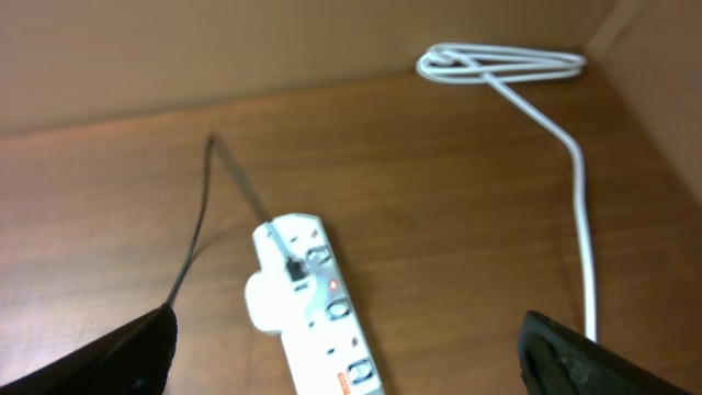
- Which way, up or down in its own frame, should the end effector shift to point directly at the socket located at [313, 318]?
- down
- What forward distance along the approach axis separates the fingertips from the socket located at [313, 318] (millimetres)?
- 165 millimetres
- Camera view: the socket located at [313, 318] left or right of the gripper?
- left
